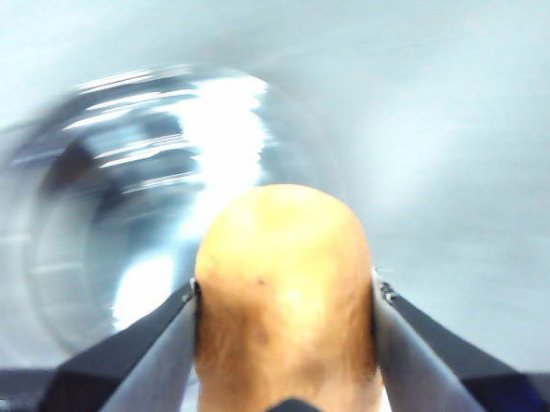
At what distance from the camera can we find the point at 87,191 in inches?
14.85

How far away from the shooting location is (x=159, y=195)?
1.267 ft

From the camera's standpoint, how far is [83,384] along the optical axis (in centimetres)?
7.3

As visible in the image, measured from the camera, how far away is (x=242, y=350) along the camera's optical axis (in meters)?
0.106

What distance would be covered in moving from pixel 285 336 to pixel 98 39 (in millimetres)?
466

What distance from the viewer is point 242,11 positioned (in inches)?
18.84

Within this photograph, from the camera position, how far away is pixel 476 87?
0.463 meters

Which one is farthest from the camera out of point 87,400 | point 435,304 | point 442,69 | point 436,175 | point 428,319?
point 442,69

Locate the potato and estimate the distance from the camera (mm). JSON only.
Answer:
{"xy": [285, 296], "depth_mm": 101}

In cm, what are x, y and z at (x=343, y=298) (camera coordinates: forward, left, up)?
(10.9, -1.8, -2.4)

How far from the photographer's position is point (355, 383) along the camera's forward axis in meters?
0.110

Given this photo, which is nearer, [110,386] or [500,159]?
[110,386]

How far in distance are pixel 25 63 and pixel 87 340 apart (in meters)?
0.304

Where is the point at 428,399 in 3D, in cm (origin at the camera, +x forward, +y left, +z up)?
(9.7, -3.6, -4.5)

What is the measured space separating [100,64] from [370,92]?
29.3 centimetres

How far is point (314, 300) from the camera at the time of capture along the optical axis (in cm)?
10.2

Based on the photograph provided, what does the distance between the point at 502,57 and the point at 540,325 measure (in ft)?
0.963
